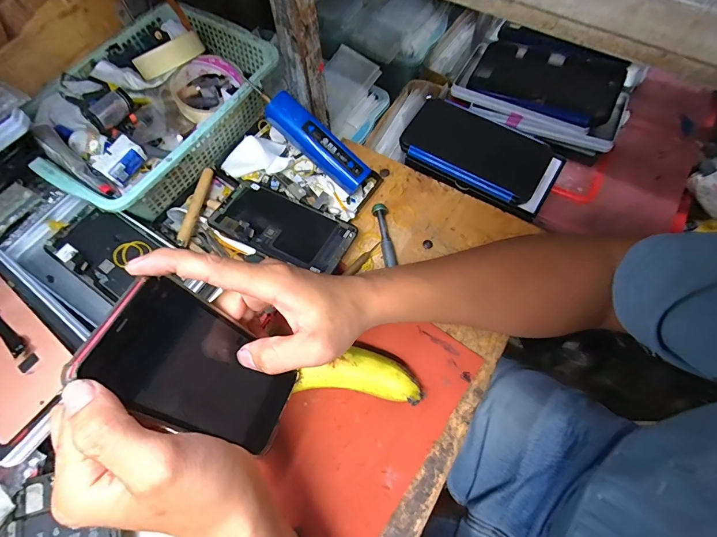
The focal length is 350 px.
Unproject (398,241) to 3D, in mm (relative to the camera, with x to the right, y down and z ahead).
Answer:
(45, -31, 398)

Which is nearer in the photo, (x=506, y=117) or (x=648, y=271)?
(x=648, y=271)

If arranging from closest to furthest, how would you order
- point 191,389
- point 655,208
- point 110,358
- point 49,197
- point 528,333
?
point 110,358, point 191,389, point 528,333, point 49,197, point 655,208

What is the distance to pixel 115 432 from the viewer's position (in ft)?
0.540

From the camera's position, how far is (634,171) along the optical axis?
456mm

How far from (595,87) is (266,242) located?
421mm

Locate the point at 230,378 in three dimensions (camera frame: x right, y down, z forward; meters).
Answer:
(-0.094, 0.081, 0.257)

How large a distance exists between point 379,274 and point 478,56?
0.383 meters

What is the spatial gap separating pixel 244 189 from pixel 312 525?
33.7 centimetres

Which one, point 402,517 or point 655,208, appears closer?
point 402,517

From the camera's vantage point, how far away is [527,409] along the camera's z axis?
0.475 meters

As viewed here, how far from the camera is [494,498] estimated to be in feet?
1.461

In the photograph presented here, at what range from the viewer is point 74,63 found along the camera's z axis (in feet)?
1.316

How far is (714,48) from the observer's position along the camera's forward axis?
0.645 feet

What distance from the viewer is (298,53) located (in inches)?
13.12

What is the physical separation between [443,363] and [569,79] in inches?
14.73

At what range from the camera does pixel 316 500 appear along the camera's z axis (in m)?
0.301

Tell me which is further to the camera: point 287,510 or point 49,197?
point 49,197

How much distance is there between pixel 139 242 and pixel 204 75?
23.1 cm

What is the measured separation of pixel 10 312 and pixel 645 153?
713 millimetres

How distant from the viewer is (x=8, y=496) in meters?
0.256

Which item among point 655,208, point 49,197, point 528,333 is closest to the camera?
point 528,333

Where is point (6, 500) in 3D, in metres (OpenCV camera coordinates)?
(-0.255, 0.168, 0.254)
